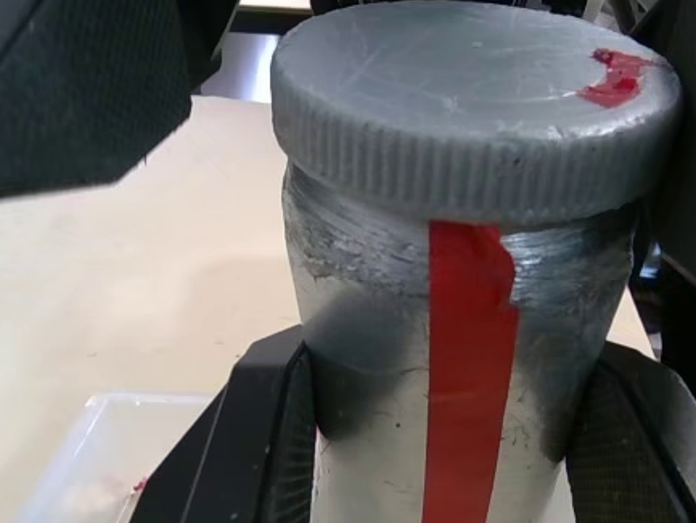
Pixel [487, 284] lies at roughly 6.5 centimeters from the camera.
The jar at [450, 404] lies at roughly 7.3 centimeters from the camera.
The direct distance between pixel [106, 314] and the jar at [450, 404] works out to 33.3 centimeters.
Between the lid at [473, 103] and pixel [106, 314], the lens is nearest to the lid at [473, 103].
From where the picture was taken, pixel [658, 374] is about 7.5 centimeters away.
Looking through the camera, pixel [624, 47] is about 7.7 centimeters away.
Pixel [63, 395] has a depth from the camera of 30.5 centimeters.
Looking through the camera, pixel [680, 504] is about 5.8 centimeters away.
